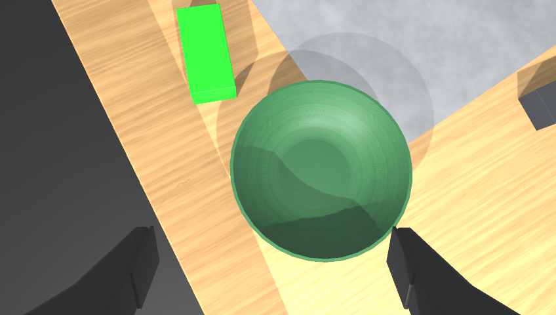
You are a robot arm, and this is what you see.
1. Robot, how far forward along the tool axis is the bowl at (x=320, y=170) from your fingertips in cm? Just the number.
24.2
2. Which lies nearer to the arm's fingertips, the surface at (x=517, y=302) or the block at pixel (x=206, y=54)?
block at pixel (x=206, y=54)
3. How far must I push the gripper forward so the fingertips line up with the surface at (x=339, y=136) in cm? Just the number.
26.5
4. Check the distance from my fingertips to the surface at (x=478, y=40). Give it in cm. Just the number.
43.0
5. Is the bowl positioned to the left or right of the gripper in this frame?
right
